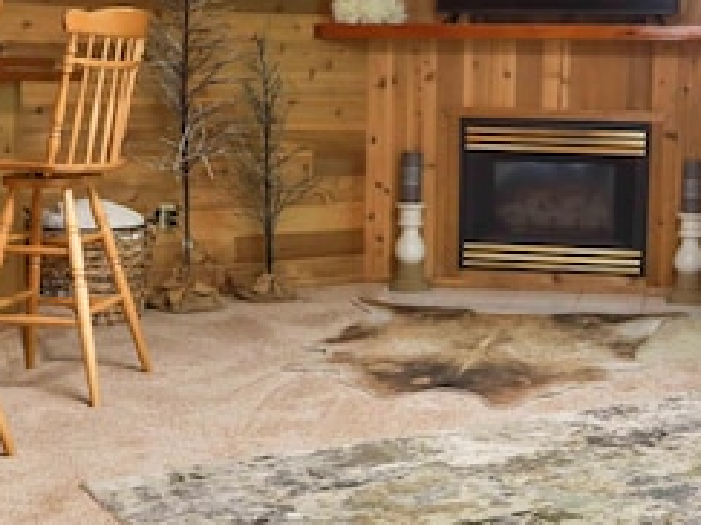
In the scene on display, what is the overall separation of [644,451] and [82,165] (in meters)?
1.80

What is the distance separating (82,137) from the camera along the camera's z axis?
5.13 metres

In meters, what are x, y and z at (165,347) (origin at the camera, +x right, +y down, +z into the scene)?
(-0.66, 0.30, 4.77)

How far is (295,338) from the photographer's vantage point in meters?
4.95

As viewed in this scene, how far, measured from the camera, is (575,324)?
515cm

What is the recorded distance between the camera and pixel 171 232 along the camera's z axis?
596 cm

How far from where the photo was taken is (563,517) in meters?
2.82

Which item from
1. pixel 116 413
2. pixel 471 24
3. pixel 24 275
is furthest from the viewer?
pixel 471 24

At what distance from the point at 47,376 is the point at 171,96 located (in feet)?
6.28

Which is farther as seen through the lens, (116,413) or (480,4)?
(480,4)

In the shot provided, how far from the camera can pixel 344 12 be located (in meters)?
6.02

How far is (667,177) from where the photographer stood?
19.5 ft

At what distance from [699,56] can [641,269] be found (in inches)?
40.8

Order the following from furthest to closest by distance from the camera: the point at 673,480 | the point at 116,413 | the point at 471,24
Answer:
the point at 471,24, the point at 116,413, the point at 673,480

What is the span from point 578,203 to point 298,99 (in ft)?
4.67

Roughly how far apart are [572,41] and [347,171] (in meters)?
1.26

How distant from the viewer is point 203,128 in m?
5.84

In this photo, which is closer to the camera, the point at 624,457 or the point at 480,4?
the point at 624,457

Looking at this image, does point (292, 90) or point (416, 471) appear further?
point (292, 90)

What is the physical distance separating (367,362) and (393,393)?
1.62 feet

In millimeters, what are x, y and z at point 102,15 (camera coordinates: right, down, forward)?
(-714, -718, 3826)

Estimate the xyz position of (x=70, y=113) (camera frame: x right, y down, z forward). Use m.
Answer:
(-1.11, -0.59, 5.28)

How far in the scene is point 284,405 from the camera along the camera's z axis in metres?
3.89
